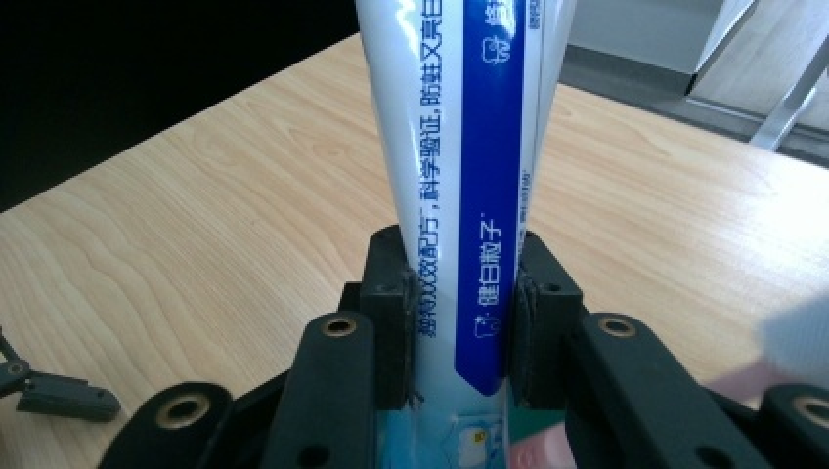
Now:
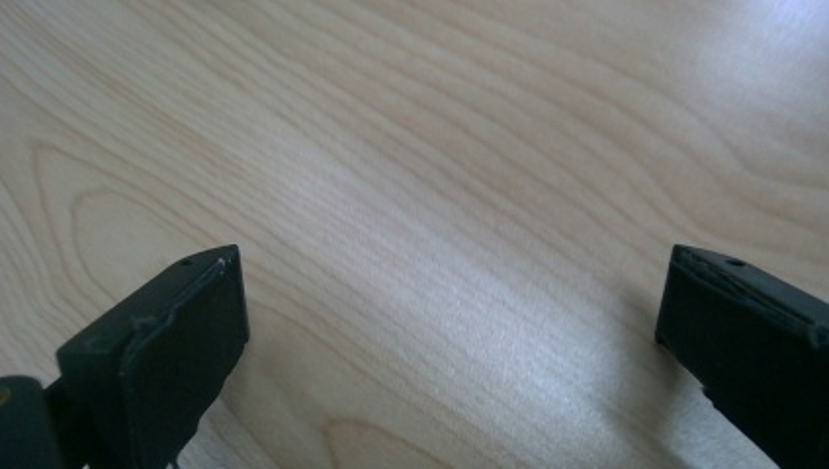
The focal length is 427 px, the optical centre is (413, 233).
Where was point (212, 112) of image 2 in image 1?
out of view
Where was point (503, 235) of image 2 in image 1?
out of view
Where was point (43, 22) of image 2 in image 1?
out of view
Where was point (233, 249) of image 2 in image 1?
on the gripper
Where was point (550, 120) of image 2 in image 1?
out of view
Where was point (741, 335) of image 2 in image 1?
on the gripper
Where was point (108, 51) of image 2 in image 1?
out of view
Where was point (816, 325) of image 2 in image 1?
on the gripper
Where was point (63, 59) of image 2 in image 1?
out of view
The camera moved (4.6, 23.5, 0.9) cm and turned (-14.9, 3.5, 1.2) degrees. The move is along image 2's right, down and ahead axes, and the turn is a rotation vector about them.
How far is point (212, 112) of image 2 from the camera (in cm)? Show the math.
Match in image 1: out of view, so can't triangulate
Depth: about 13.6 cm
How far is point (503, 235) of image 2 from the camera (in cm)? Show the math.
Match in image 1: out of view, so can't triangulate
Depth: about 11.2 cm
